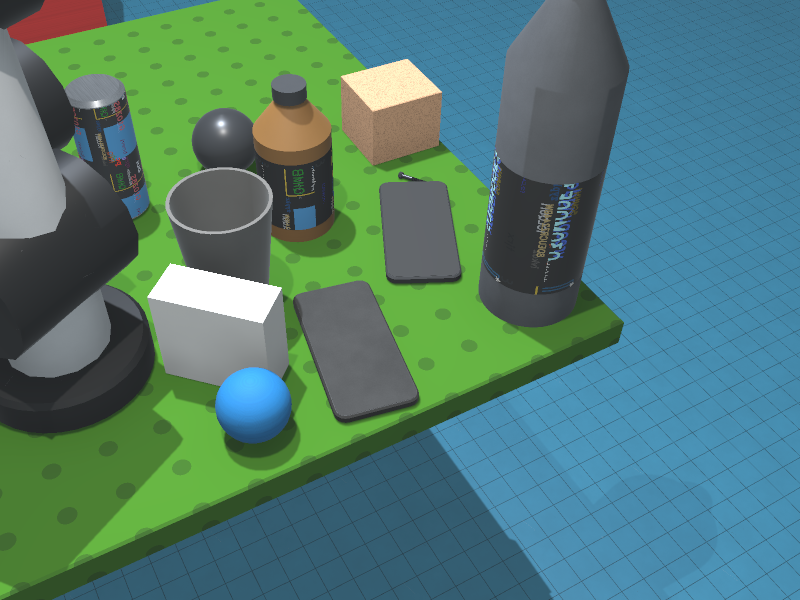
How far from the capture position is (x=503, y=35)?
274.8 cm

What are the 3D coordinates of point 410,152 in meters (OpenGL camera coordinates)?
(0.011, 0.156, -0.951)

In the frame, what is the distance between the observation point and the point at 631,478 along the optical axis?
1.63 m

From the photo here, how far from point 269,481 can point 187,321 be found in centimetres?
13.4

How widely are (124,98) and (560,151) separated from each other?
0.39 m

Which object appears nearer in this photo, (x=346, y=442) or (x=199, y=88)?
(x=346, y=442)

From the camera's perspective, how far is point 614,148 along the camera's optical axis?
234.5 centimetres

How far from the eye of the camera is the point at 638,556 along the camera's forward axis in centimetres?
151.6

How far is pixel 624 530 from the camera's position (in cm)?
155.0

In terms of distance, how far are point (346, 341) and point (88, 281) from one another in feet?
0.70

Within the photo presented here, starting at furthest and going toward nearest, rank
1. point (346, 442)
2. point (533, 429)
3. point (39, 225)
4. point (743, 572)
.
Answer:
point (533, 429)
point (743, 572)
point (346, 442)
point (39, 225)

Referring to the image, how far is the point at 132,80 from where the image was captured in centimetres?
104.2

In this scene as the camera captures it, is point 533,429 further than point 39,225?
Yes

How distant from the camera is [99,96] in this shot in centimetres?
77.6

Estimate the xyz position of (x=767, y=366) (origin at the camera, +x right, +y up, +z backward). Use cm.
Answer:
(74.3, -13.4, -182.4)

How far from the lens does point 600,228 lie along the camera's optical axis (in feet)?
6.94

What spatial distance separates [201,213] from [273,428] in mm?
206
